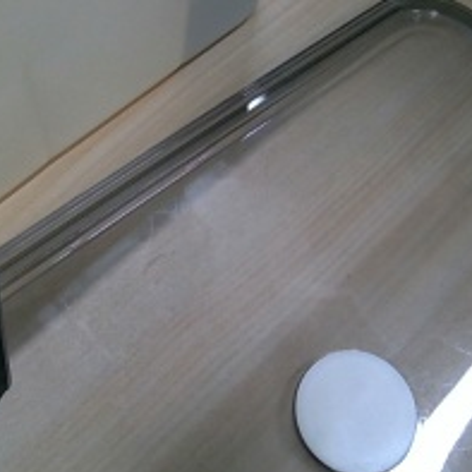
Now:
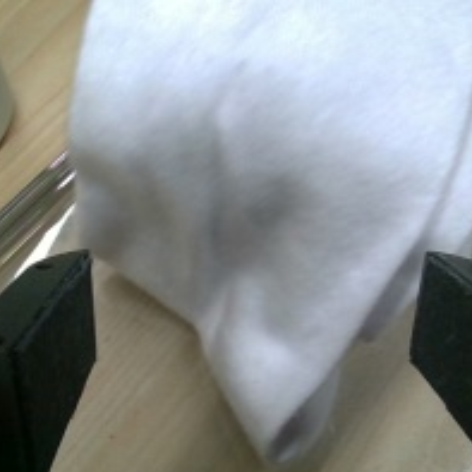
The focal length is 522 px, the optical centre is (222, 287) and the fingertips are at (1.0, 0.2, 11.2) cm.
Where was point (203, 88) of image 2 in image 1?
out of view
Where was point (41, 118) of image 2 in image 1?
[276, 8]
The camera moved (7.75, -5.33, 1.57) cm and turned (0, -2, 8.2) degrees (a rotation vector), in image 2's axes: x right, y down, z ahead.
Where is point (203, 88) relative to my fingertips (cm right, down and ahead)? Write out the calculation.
In image 1: out of view, so can't triangulate
Estimated depth ≈ 10.7 cm
Right of the camera = (x − centre x) × depth / focal length = (203 − 222) × 10.7 / 522 = -0.4 cm
Down from the camera = (y − centre y) × depth / focal length = (88 − 287) × 10.7 / 522 = -4.1 cm
From the fingertips = (right, down, depth) − fingertips = (-0.4, -4.1, 10.7) − (1.0, 0.2, 11.2) = (-1.4, -4.3, -0.5) cm
If I closed now, would that point be between the fingertips? no
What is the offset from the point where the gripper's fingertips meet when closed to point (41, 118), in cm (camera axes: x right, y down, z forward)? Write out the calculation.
In image 1: (276, 8)
Lens distortion: small
Without the rotation = (276, 8) rotated by (0, 2, -8.2) degrees = (254, 1)
Disparity in x = 254 − 41 = 213 px
Pixels from centre = 254 − 222 = 32 px
Depth = (focal length × move right − pixels from centre × move ahead) / disparity = (522 × 7.75 − 32 × 1.57) / 213 = (4045.5 − 50.24) / 213 = 3995.26 / 213 = 18.8 cm
Right of the camera = (x − centre x) × depth / focal length = (41 − 222) × 18.8 / 522 = -6.5 cm
Down from the camera = (y − centre y) × depth / focal length = (118 − 287) × 18.8 / 522 = -6.1 cm
From the fingertips = (right, down, depth) − fingertips = (-6.5, -6.1, 18.8) − (1.0, 0.2, 11.2) = (-7.5, -6.3, 7.6) cm
If I closed now, would that point be between the fingertips? no
